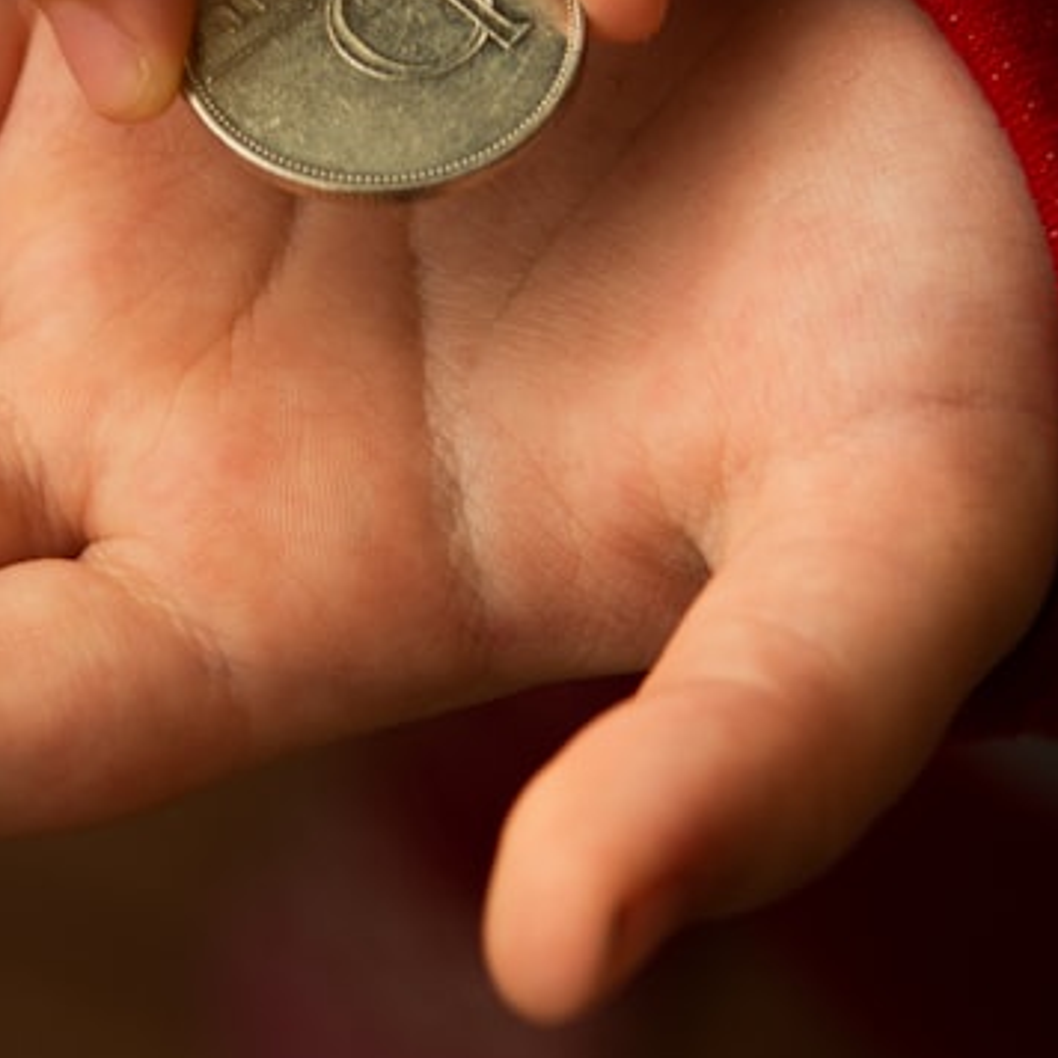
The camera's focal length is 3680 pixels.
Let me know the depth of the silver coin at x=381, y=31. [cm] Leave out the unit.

23.5

